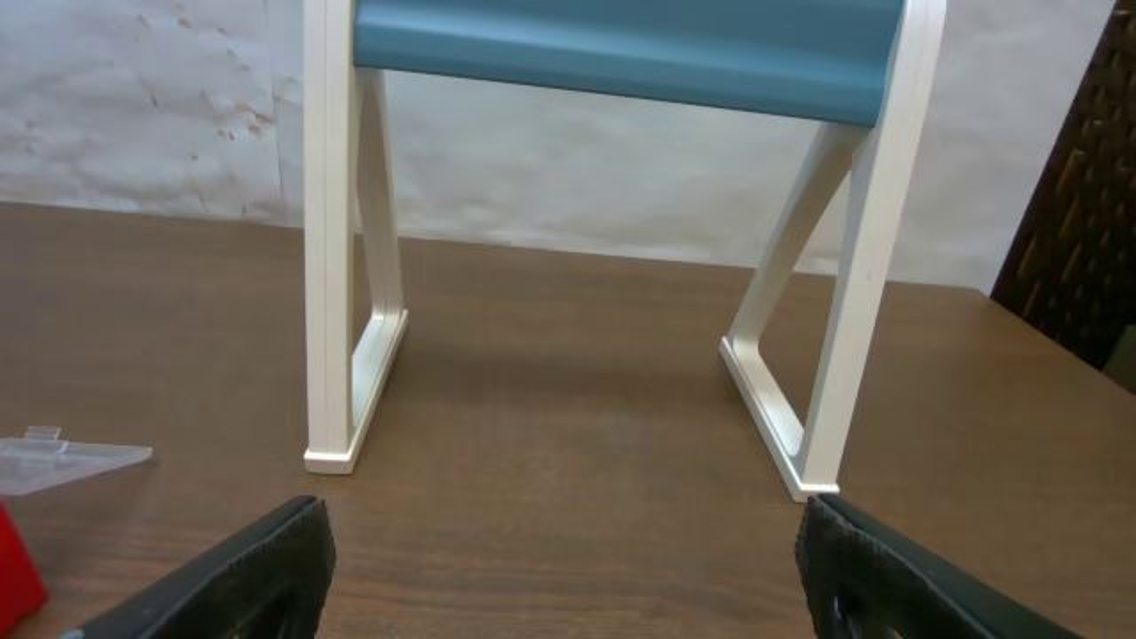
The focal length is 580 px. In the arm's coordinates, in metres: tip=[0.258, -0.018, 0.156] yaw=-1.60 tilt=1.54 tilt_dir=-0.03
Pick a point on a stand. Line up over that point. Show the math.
Stand: at (620, 43)
Spot straight below the gripper: below the picture
Gap right in the picture ≈ 0.013 m
Gap up in the picture ≈ 0.236 m
Picture right, in the arm's axes = (cos(yaw), sin(yaw)) = (cos(-1.60), sin(-1.60)) = (-0.029, -1.000)
Picture up, in the arm's axes = (-sin(yaw), cos(yaw)) = (1.000, -0.029)
Move = gap right · picture right + gap up · picture up = 0.013 · (-0.029, -1.000) + 0.236 · (1.000, -0.029) = (0.236, -0.020) m
New position = tip + move = (0.258, -0.018) + (0.236, -0.020) = (0.494, -0.038) m
Length of the move = √(0.236² + (-0.020)²) = 0.237 m
Already lined up (within 0.02 m)? 0.237 ≥ 0.02, so no
